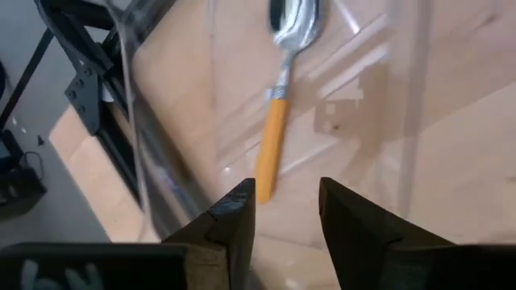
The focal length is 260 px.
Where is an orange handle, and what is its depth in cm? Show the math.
Location: (268, 161)
Opposite edges: (260, 203), (279, 99)
Span in pixels = √((279 − 260)² + (203 − 99)²) = 106 px
Actual span ≈ 9.4 cm
Depth = focal length × actual span / span in pixels = 260 × 9.4 / 106 = 23.1 cm
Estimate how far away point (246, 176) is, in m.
0.24
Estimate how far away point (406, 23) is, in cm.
16.9
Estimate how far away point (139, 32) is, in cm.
24.9
